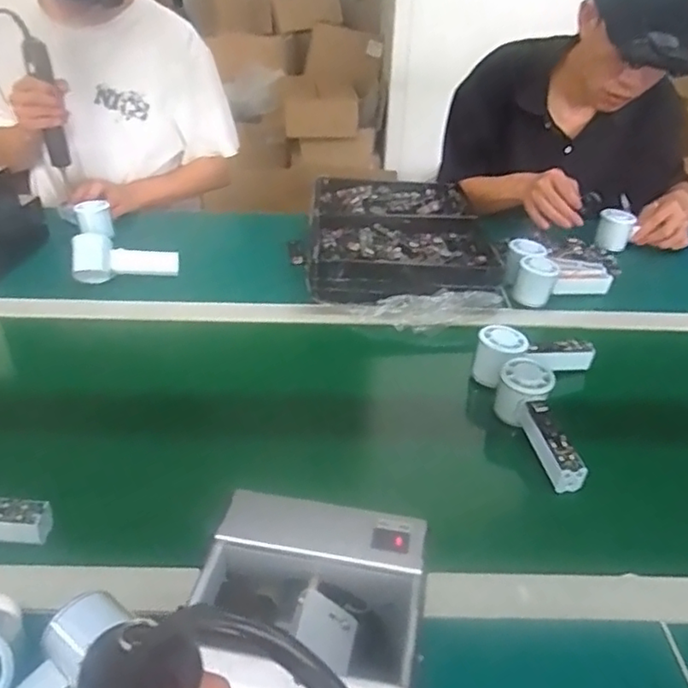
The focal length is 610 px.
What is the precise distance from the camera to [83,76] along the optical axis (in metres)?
1.10

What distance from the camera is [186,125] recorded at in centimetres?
118.9

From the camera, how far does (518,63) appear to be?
1109 millimetres

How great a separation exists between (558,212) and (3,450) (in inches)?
33.29

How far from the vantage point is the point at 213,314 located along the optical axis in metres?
0.86

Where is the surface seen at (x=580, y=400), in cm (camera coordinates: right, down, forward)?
(29.4, 7.1, 75.4)

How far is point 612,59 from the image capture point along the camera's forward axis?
0.93m

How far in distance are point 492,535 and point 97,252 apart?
0.67 metres

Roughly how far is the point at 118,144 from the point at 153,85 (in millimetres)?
133

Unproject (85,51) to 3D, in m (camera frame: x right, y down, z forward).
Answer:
(-0.477, -0.540, 1.118)

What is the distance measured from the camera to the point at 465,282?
0.84 meters

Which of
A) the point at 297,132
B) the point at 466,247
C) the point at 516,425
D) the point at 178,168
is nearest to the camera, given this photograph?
the point at 516,425

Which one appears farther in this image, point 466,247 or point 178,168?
point 178,168

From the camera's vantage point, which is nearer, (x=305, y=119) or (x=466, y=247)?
(x=466, y=247)

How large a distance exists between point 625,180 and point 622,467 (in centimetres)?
73.9

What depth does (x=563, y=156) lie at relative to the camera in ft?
3.74

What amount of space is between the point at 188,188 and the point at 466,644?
108.5 cm

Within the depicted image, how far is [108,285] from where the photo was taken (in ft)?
3.52

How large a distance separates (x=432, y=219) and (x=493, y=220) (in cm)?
15.7

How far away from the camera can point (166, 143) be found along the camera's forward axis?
3.944 ft

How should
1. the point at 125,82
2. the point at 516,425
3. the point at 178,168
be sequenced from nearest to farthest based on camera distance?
the point at 516,425 < the point at 125,82 < the point at 178,168

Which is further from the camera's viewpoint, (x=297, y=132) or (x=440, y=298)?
(x=297, y=132)

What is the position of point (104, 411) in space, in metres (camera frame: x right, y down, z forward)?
(-0.297, 0.084, 0.750)
